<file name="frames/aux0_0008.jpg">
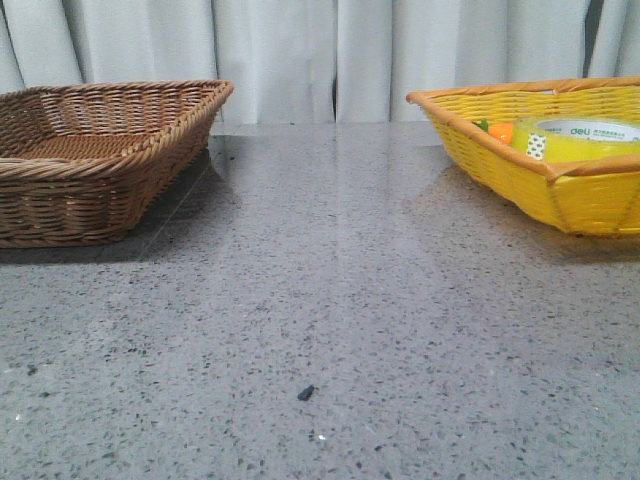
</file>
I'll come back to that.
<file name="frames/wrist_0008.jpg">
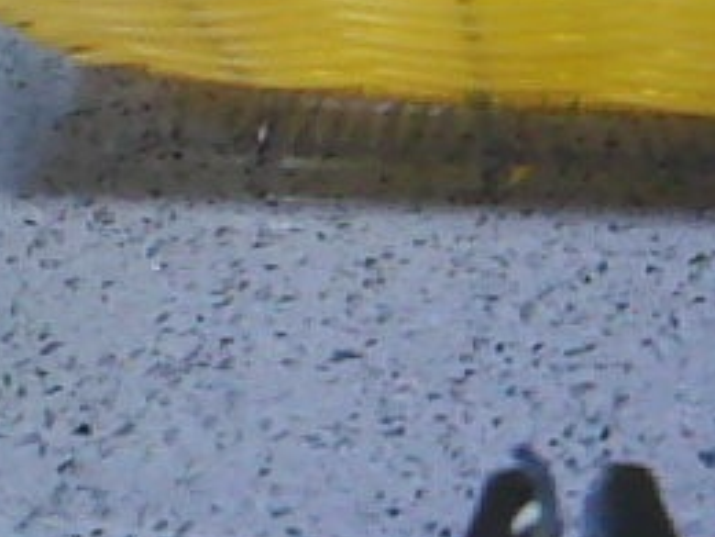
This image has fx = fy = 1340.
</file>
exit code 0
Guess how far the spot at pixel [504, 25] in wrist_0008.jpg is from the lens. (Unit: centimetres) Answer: Its depth is about 20.0 cm.
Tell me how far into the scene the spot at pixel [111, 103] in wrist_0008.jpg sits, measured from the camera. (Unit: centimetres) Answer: The camera is 25.1 cm from the spot at pixel [111, 103] in wrist_0008.jpg.
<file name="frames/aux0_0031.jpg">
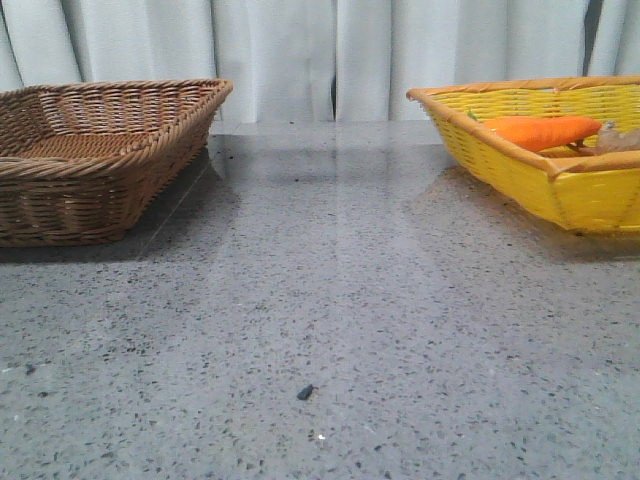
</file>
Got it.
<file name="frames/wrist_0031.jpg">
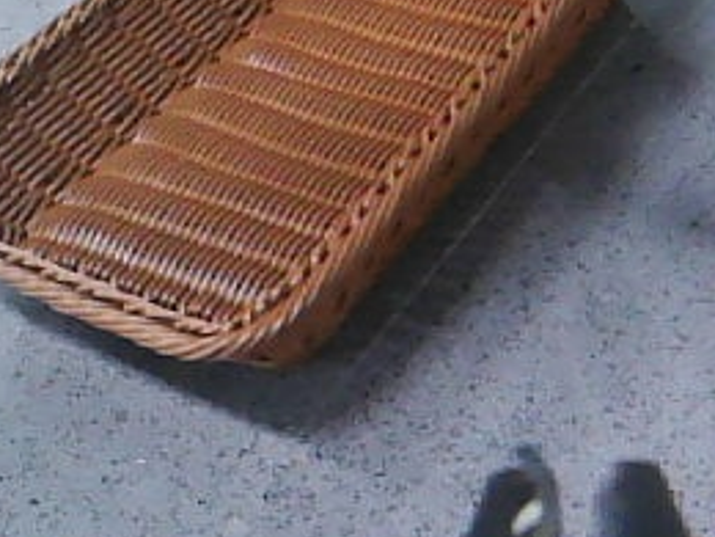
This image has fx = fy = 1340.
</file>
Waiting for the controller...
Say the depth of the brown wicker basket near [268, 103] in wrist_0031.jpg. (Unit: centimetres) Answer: I'd say 66.6 cm.
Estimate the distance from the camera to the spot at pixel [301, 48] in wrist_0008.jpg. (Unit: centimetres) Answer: 21.6 cm, roughly.
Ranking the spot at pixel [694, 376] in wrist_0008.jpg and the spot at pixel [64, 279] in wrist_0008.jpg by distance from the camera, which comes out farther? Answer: The spot at pixel [64, 279] in wrist_0008.jpg sits farther back.
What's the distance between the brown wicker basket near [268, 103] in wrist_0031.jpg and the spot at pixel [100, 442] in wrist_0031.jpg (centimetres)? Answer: Roughly 18.9 cm in a straight line.
